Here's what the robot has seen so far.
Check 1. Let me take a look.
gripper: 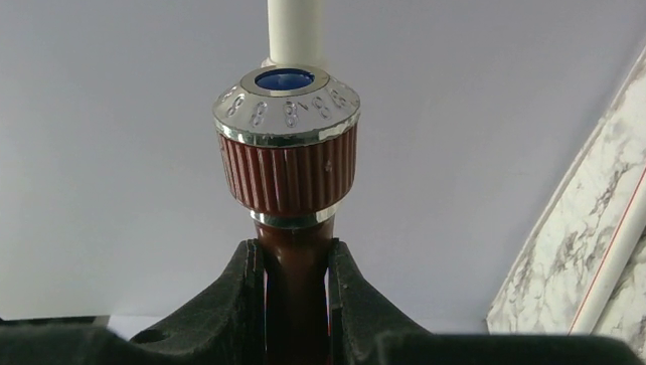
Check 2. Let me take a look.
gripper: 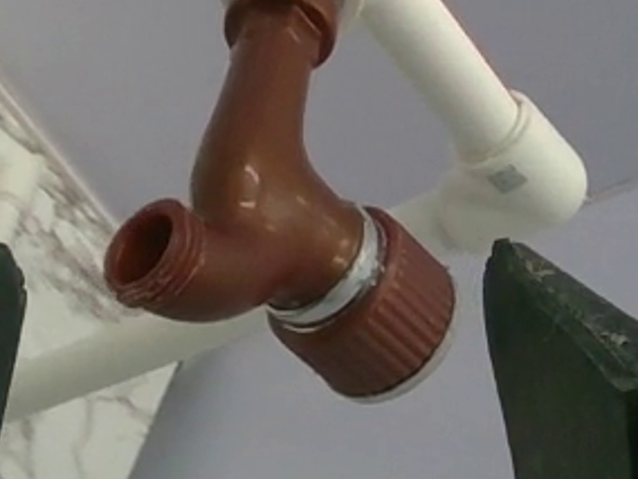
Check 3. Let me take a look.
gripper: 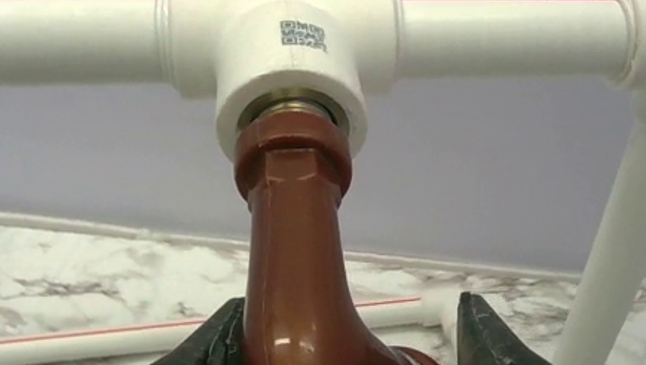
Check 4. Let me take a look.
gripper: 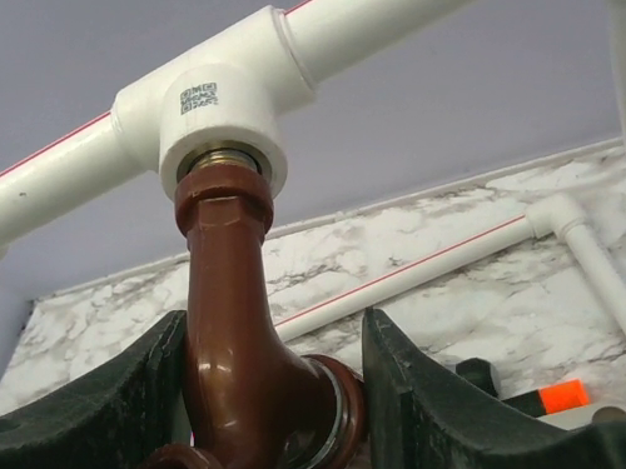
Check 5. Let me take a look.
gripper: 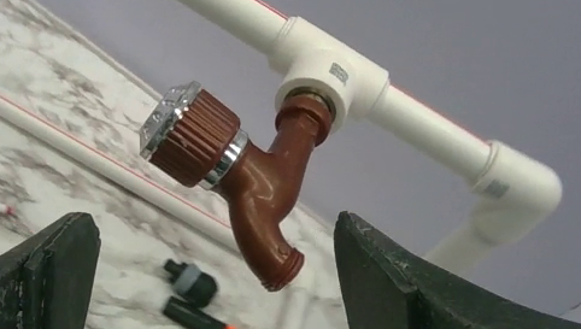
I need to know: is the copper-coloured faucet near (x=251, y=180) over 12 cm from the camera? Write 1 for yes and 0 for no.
1

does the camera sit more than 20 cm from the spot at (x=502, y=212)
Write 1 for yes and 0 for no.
1

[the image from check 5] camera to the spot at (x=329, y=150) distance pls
Roughly 76.0 cm.

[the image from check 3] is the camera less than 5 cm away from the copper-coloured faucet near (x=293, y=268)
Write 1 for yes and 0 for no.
0

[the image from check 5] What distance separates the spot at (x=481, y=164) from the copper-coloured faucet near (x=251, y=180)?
Roughly 15.0 cm.

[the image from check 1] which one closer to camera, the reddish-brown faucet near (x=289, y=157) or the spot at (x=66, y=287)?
The closer one is the reddish-brown faucet near (x=289, y=157).

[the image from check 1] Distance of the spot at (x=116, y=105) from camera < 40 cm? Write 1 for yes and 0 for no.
0

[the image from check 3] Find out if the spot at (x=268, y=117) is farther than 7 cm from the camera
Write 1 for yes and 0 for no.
1

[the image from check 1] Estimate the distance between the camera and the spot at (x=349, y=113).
Roughly 10.6 cm from the viewpoint.

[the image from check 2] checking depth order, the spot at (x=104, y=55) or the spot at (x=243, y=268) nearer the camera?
The spot at (x=243, y=268) is nearer.

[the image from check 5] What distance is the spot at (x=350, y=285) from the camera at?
13.3 cm.

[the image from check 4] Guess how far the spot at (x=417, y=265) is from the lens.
55.7 cm from the camera.

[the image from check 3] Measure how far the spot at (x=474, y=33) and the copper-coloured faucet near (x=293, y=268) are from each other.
Roughly 10.0 cm in a straight line.

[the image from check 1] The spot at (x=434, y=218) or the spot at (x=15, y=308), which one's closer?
The spot at (x=434, y=218) is closest.

